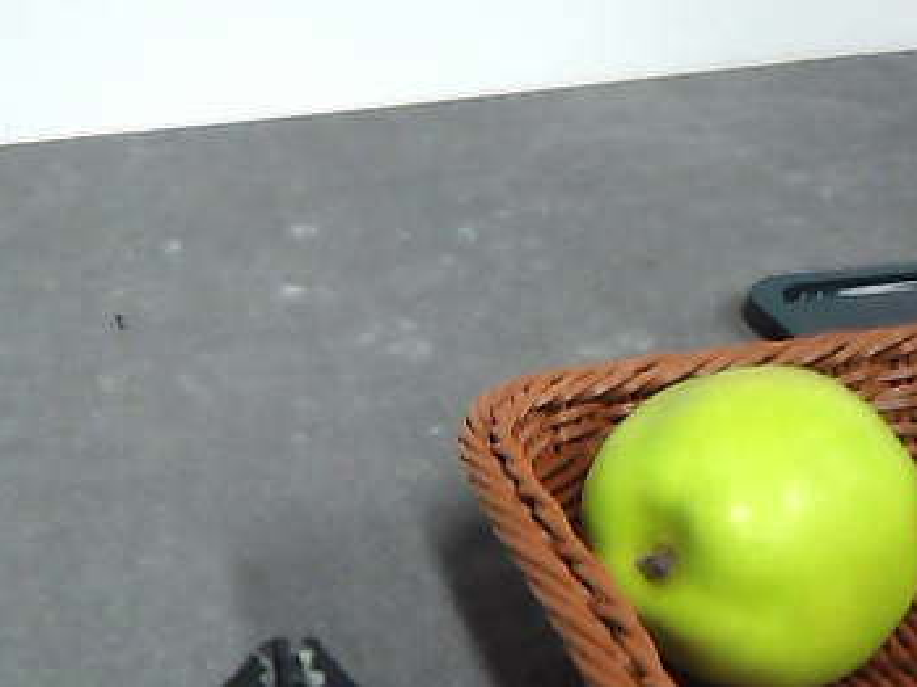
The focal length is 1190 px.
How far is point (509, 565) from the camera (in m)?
0.355
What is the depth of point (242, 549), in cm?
37.0
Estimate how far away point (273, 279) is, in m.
0.548
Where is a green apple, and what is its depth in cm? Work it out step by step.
Pixel: (761, 525)
Edge pixels: (656, 394), (875, 654)
Apparent size = sqrt((875 - 656)^2 + (654 - 394)^2) = 340 px
Physical size: about 7.3 cm
Depth = focal length * physical size / apparent size = 1190 * 7.3 / 340 = 25.6 cm
